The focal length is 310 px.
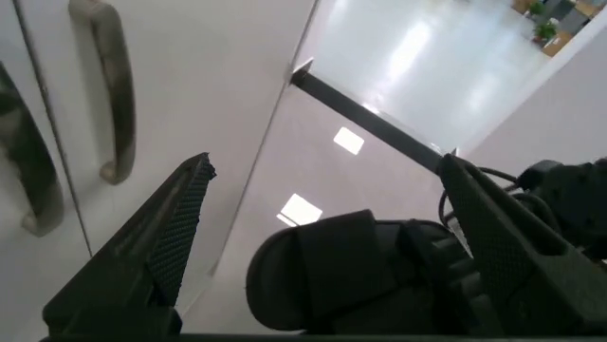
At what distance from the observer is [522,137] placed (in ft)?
3.252

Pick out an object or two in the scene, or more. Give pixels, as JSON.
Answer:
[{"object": "handles", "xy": [119, 97]}]

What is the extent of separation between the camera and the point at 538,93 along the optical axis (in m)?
0.920
